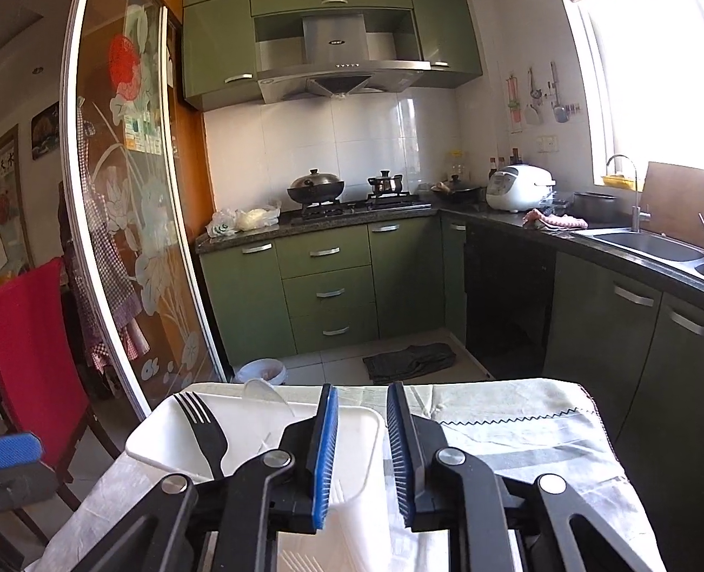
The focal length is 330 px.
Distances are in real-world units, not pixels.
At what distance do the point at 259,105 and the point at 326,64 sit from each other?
1.949 ft

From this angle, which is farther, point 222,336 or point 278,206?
point 278,206

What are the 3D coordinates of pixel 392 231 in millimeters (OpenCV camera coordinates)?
(204, -281, 1680)

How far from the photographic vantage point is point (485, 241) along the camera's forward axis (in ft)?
4.165

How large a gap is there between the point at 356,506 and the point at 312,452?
5.2 centimetres

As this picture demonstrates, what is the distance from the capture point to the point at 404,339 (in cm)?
190.8

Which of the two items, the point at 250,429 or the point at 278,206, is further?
the point at 278,206

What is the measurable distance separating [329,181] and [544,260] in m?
1.193

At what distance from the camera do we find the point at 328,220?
1641 millimetres

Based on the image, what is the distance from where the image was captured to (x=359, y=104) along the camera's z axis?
1.960 m

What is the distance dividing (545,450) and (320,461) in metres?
0.309

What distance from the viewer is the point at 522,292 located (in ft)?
3.524

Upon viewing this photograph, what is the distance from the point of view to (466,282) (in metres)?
1.501

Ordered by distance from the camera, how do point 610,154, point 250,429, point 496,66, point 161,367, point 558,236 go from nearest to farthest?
point 250,429 → point 558,236 → point 161,367 → point 610,154 → point 496,66

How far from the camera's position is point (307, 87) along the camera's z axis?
1726mm

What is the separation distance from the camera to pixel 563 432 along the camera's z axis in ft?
0.942

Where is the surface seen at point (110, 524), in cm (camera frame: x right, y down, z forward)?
(-26.5, 24.7, 21.6)

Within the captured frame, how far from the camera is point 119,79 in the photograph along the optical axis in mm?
783

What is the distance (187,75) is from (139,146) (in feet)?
2.375

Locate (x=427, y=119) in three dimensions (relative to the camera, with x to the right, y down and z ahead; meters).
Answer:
(0.507, -1.153, 2.054)

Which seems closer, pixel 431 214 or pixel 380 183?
pixel 431 214

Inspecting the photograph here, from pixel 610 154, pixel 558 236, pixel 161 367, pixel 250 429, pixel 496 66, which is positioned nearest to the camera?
pixel 250 429

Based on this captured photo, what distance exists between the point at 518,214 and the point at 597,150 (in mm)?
543
